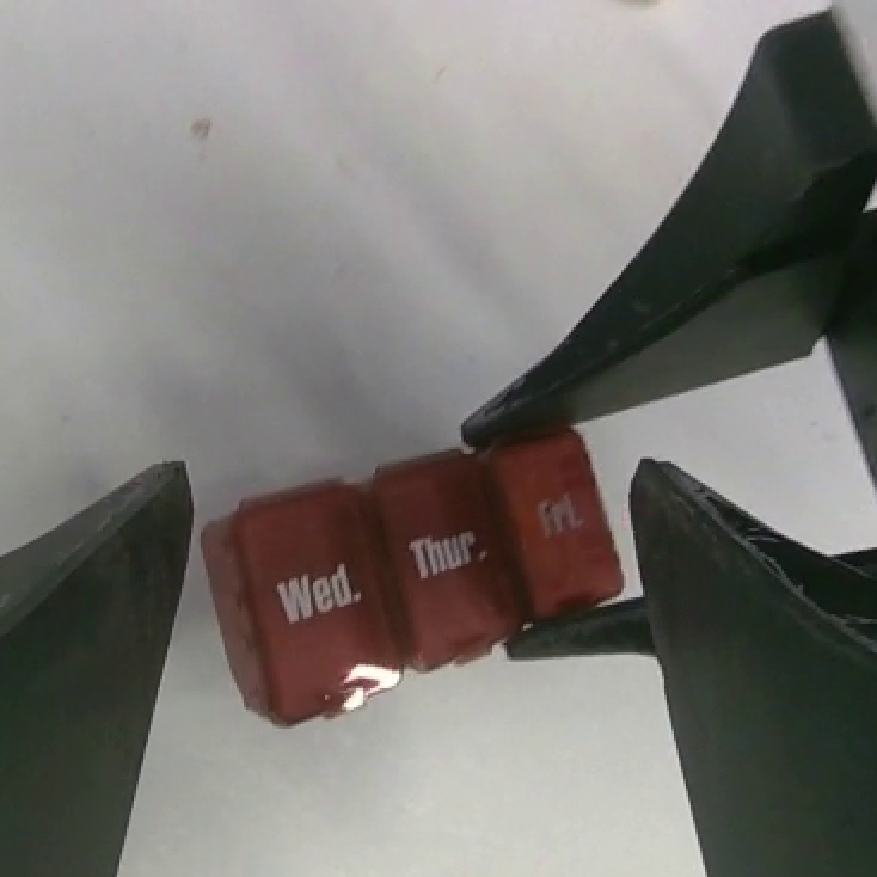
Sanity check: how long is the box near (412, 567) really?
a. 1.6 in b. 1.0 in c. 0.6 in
a
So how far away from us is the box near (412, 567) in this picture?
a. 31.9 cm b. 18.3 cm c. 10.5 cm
b
